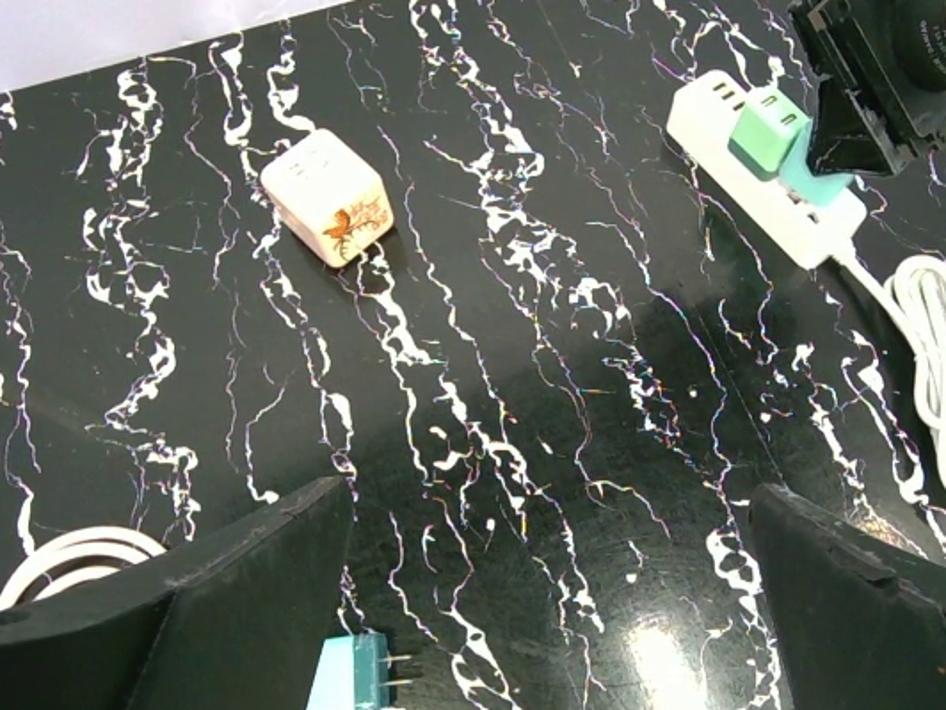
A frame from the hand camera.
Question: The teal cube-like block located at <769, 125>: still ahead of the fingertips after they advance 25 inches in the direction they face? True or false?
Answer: false

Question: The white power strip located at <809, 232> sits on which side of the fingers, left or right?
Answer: right

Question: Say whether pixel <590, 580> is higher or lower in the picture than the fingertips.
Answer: lower

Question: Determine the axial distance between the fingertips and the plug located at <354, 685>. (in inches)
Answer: 1.7 inches

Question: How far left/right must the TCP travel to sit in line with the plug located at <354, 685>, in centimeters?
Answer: 10.7 centimeters left

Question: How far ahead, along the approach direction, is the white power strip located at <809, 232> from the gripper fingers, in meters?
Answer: 0.314 meters

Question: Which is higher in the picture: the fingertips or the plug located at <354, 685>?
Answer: the fingertips

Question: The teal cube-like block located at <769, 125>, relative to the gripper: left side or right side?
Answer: right

